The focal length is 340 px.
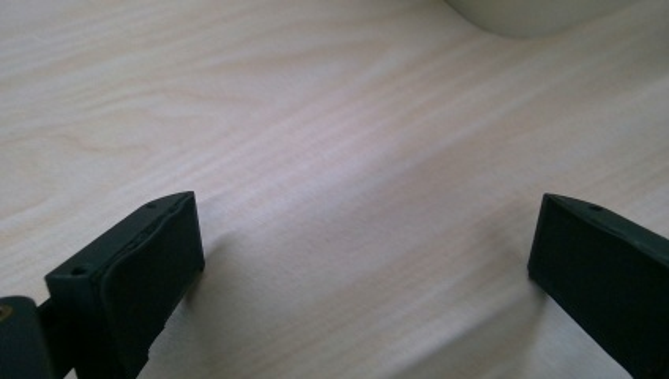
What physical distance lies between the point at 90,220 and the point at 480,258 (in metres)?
0.12

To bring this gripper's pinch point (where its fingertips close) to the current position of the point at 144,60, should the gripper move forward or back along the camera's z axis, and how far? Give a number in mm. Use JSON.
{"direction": "forward", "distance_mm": 19}

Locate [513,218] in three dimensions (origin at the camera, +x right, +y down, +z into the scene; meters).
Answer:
(0.055, 0.009, 0.105)

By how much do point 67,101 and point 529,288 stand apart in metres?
0.17

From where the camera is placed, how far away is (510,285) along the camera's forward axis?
0.10 m

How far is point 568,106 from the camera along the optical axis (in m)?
0.12

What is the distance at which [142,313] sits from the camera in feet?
0.21

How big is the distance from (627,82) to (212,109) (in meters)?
0.15

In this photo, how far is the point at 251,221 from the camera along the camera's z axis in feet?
0.34

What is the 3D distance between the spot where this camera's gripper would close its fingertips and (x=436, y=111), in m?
0.04

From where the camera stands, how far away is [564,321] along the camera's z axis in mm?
92

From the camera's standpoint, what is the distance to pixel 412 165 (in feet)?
0.37

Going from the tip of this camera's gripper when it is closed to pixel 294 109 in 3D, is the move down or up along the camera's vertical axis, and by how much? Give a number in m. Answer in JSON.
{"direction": "up", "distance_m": 0.036}

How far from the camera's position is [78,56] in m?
0.13

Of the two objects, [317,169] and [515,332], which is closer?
[515,332]

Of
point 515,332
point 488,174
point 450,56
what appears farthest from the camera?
point 450,56

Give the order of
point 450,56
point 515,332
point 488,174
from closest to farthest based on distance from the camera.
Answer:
point 515,332 → point 488,174 → point 450,56

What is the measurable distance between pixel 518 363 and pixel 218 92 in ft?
0.42

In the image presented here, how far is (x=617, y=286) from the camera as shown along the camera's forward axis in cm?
6.4

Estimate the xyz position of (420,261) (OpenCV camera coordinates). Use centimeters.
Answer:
(2.5, 2.1, 10.0)

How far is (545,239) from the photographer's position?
3.19 inches

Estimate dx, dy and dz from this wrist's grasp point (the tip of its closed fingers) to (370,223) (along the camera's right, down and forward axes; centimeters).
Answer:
(0.1, 0.3, -0.9)

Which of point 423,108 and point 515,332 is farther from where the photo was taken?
point 423,108

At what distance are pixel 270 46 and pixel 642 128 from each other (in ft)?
0.45

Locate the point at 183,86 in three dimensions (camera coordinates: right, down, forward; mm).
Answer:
(-56, -39, 127)
